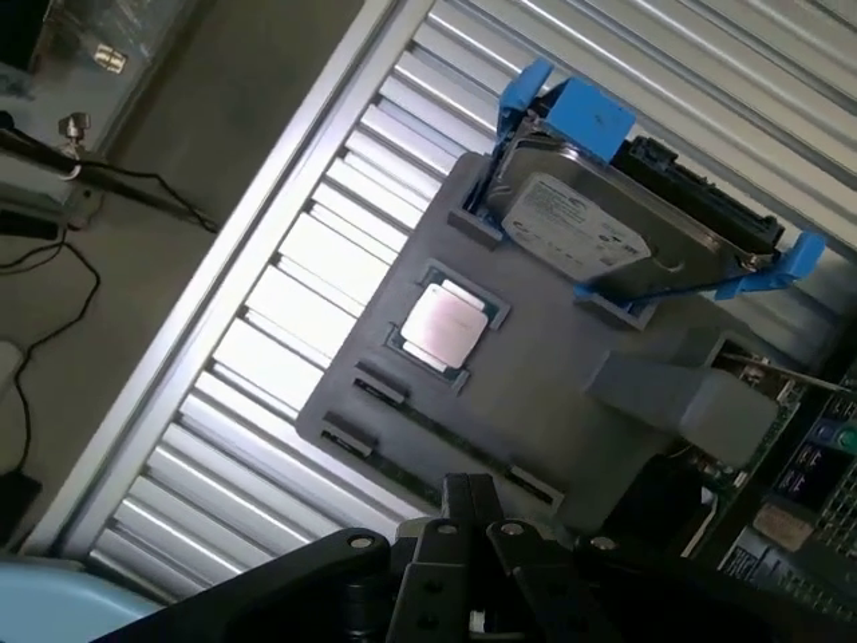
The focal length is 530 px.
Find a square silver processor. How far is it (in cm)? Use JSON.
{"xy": [442, 331], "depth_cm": 31.3}
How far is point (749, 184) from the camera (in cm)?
33.5
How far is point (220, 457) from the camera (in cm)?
33.8
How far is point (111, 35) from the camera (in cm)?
104.4
